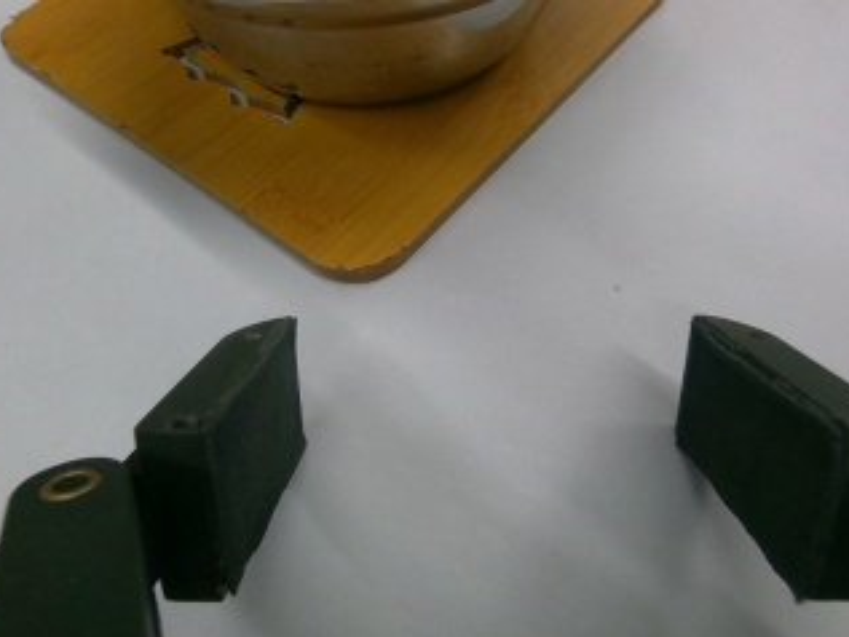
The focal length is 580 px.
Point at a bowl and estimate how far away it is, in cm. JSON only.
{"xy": [360, 46], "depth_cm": 12.0}
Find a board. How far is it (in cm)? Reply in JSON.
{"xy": [346, 172], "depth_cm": 13.2}
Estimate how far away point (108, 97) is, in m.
0.145
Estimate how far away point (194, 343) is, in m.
0.114
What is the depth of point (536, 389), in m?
0.109
